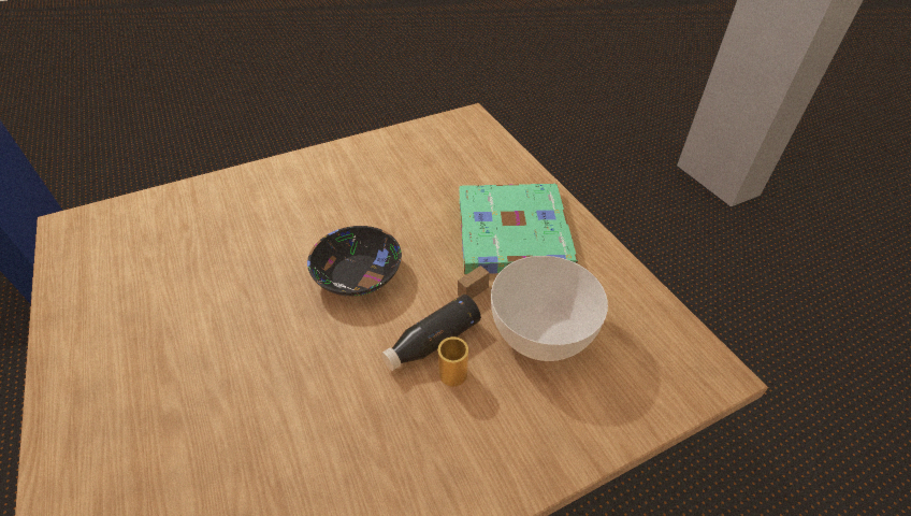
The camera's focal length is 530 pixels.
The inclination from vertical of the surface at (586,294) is 17°.
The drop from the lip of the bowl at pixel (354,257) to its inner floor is 40 mm.
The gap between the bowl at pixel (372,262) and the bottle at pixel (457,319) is 89 mm.
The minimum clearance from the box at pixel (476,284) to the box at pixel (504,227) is 15 mm.
